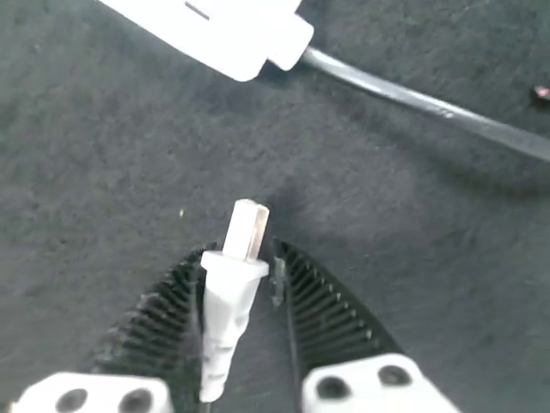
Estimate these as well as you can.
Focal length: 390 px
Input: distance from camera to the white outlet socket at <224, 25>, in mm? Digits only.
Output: 91
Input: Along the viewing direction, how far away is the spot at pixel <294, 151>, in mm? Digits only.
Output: 119
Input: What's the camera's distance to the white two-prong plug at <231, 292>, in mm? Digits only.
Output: 108
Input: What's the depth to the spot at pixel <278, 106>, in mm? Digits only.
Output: 114
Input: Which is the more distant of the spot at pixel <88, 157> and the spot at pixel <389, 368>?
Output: spot at pixel <88, 157>
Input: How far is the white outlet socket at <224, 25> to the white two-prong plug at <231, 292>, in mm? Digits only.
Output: 69
